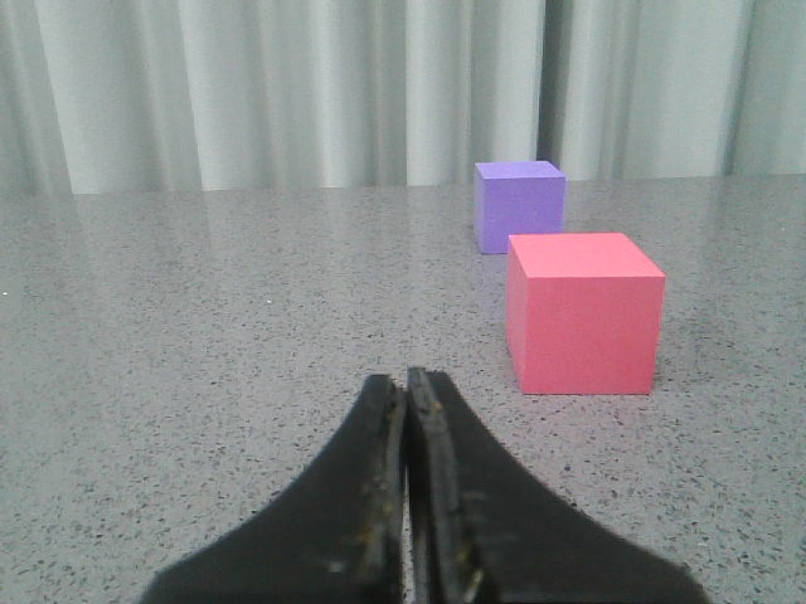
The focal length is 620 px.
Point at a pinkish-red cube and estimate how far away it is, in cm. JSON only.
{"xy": [583, 290], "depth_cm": 27.5}
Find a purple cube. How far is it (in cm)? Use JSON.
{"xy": [519, 194], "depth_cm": 46.3}
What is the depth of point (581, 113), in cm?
68.4
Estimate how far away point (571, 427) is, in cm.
27.1
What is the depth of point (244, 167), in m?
0.71
